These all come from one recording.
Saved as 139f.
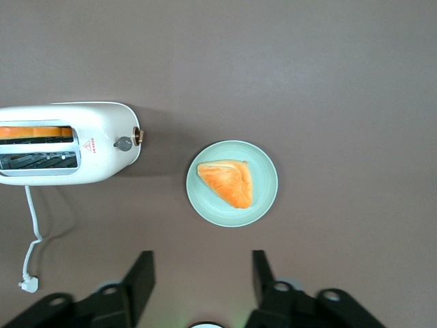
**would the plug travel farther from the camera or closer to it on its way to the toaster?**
closer

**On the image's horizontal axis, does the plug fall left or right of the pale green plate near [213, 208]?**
left

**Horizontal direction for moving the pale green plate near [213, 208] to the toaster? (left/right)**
left

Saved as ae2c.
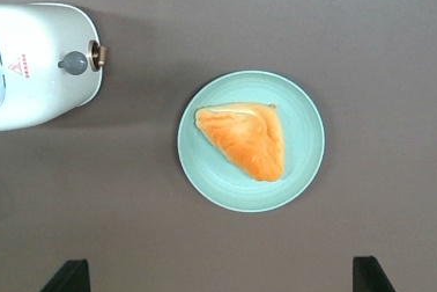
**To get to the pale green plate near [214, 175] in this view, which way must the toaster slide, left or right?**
right

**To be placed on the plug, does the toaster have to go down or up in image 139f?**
down

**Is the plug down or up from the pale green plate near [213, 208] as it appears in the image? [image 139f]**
down

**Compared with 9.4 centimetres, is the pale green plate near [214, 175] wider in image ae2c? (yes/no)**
yes

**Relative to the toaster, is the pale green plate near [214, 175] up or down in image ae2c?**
down

